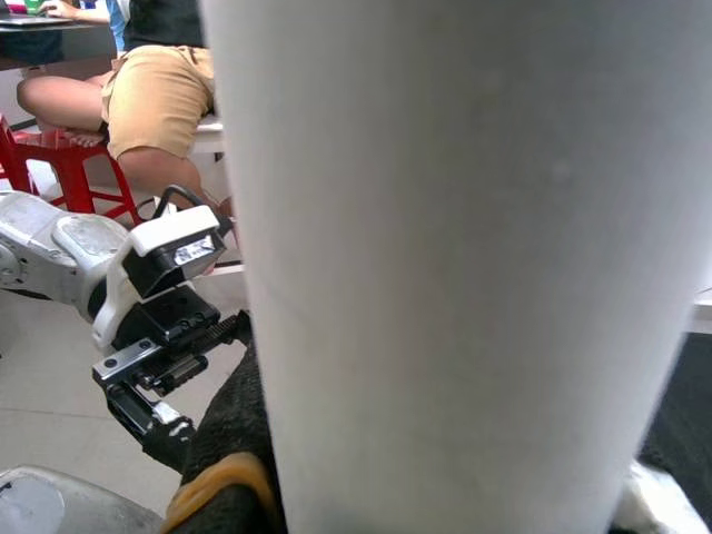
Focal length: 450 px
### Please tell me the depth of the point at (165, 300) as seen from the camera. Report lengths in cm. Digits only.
24.7

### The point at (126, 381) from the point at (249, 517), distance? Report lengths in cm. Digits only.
19.7

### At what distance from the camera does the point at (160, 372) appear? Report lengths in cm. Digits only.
24.4

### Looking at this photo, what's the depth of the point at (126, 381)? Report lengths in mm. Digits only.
230

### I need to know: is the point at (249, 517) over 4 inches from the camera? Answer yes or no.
No

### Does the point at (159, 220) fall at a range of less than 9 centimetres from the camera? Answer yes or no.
No

